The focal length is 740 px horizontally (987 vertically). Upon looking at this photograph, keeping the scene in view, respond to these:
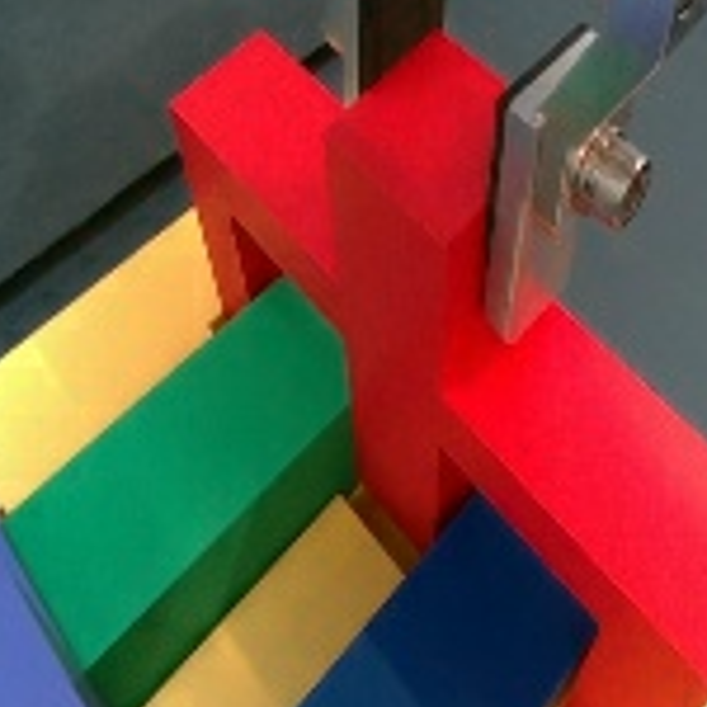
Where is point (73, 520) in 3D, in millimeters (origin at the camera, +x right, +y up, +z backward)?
(-66, -30, -178)

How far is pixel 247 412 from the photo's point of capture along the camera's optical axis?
19.1 centimetres

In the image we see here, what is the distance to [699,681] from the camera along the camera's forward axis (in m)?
0.119

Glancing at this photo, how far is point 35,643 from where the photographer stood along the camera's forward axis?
116 mm

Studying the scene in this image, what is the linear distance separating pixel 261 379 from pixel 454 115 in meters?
0.084

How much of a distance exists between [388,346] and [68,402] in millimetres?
119

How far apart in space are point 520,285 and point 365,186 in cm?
3.0

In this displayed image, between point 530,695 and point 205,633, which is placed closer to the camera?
point 530,695

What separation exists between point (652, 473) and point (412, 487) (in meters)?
0.065

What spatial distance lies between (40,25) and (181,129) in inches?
6.50

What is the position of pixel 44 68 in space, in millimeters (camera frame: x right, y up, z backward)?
(-128, 89, -317)

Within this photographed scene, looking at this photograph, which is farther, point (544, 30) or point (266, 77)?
point (544, 30)

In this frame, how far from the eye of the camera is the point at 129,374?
23.1cm

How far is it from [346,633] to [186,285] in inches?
4.13

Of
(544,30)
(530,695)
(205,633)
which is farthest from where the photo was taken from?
(544,30)

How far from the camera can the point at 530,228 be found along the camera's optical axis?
119 millimetres

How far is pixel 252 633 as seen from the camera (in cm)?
19.2

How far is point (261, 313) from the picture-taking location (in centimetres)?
20.5

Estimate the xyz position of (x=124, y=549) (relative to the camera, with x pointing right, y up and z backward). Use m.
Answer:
(-0.053, -0.034, -0.175)

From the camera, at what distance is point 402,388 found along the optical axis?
15.8 cm

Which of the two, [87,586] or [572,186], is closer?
[572,186]

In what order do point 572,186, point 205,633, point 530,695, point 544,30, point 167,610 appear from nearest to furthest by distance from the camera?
1. point 572,186
2. point 530,695
3. point 167,610
4. point 205,633
5. point 544,30

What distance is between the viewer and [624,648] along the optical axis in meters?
0.135
